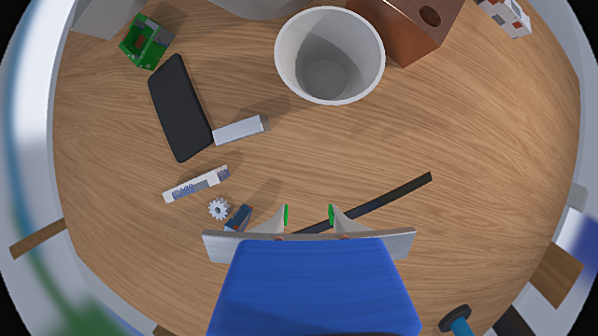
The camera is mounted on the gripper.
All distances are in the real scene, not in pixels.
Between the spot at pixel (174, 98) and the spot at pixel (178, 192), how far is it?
4.7 in.
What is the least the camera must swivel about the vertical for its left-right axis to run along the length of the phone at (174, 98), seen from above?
64 deg.
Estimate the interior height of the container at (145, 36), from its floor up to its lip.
1.0 in.
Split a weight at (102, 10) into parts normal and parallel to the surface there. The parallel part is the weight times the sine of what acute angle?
90 deg.
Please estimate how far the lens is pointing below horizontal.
77 deg.
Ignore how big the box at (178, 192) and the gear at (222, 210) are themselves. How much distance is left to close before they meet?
0.8 in.
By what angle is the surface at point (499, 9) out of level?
90 deg.
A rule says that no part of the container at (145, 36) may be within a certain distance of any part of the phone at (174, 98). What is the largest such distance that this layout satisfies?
0.3 in.
